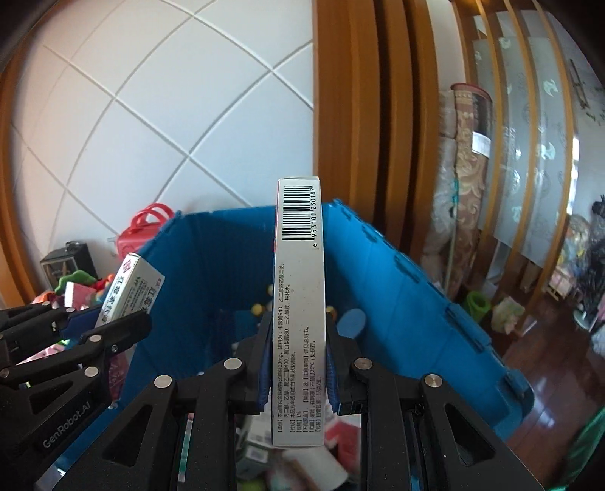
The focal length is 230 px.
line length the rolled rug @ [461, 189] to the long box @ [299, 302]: 1047 mm
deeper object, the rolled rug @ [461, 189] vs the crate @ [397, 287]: the rolled rug
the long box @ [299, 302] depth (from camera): 100 mm
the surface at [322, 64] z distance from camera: 538 mm
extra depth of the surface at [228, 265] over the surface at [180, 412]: 519 mm
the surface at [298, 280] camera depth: 103 mm
